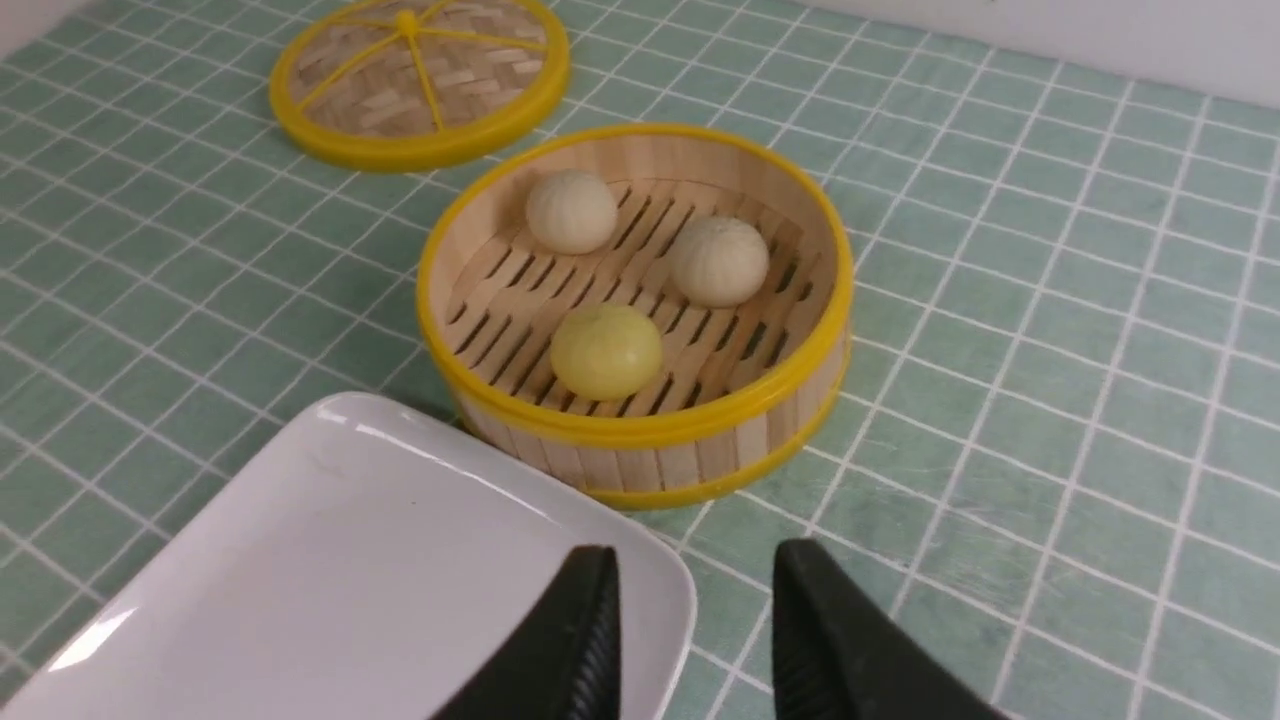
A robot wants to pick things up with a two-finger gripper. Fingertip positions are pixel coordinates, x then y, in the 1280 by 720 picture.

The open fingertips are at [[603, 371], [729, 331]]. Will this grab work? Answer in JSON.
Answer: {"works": false, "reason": "finger_hits_object"}

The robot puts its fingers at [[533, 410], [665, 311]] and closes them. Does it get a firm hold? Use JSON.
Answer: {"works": true}

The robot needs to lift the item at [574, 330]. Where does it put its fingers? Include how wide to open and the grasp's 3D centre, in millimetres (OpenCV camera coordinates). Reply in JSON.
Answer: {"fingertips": [[540, 395], [683, 346]], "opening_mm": 76, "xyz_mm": [-24, -3, 453]}

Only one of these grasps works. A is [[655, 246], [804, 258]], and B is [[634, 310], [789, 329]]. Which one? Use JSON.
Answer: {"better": "A", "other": "slips"}

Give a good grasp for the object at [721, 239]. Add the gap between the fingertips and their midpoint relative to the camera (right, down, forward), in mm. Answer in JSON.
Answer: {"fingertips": [[654, 290], [786, 268]], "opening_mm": 72, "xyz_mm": [32, -52, 486]}

